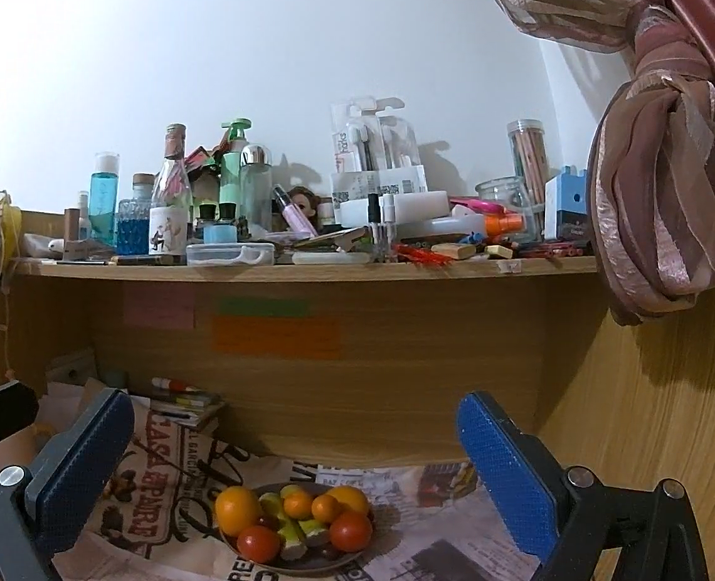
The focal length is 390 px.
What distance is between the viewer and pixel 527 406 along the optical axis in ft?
1.801

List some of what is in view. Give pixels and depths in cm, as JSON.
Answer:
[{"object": "orange", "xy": [238, 508], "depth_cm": 37.5}]

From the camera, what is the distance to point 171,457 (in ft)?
1.548

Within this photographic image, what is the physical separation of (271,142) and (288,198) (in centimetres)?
15.7

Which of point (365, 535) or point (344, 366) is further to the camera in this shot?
point (344, 366)

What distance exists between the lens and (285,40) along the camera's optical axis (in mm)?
558

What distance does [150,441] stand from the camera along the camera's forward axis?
46.7cm

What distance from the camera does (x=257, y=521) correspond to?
1.230 ft

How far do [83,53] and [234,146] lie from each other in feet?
1.777

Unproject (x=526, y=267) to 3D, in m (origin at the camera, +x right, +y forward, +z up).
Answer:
(0.156, 0.331, 0.020)

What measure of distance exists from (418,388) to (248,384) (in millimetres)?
267

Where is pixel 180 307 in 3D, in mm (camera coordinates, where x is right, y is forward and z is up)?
(-288, 588, -29)

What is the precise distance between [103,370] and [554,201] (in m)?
0.773

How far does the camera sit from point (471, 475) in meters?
0.559

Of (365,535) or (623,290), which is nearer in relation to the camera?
(623,290)

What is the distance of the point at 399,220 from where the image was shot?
0.364 meters

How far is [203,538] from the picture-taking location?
38.2 cm

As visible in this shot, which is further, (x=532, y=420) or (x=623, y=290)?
(x=532, y=420)
